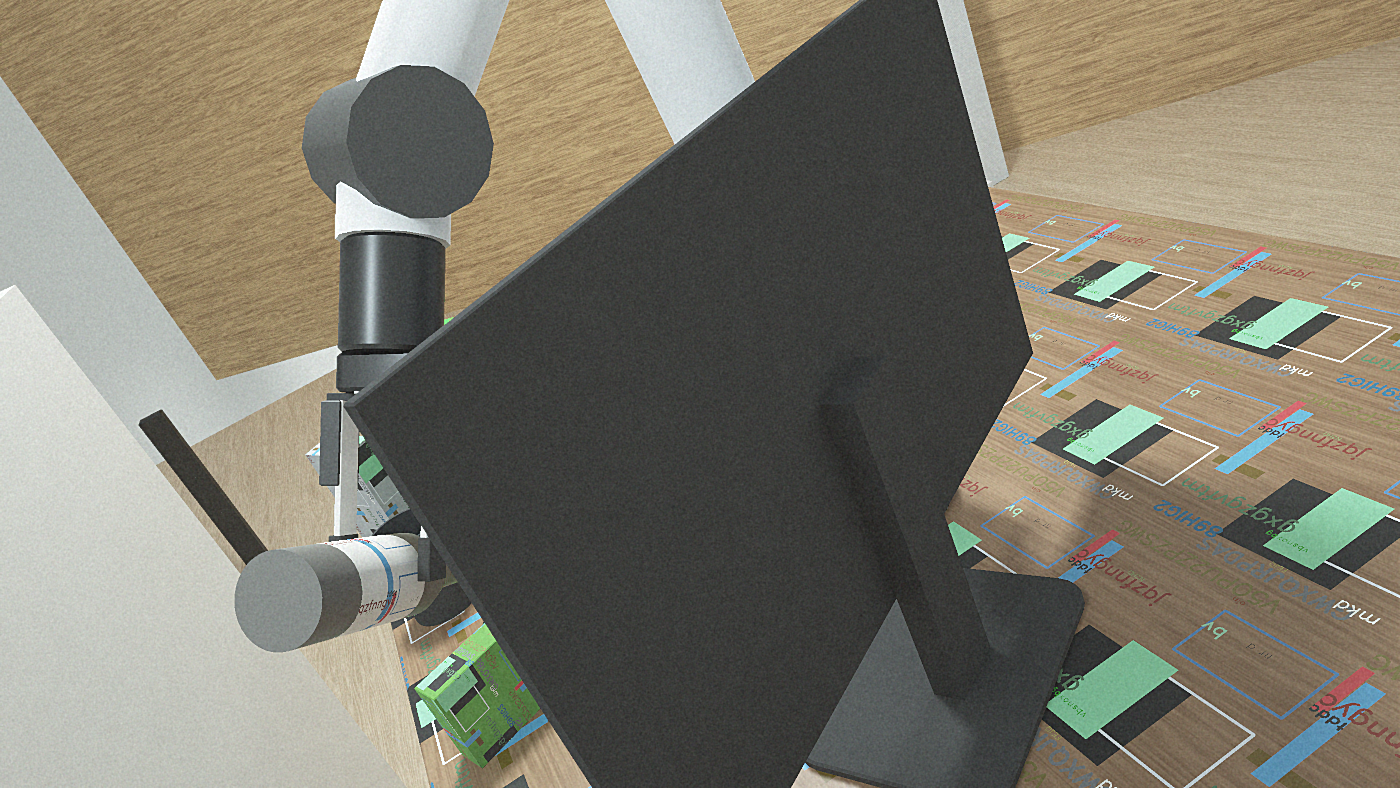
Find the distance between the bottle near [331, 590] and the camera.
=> 59 centimetres.
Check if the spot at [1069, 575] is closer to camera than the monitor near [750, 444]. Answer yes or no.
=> No.
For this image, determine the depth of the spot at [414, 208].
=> 68 centimetres.
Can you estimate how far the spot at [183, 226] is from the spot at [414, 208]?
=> 568 centimetres.
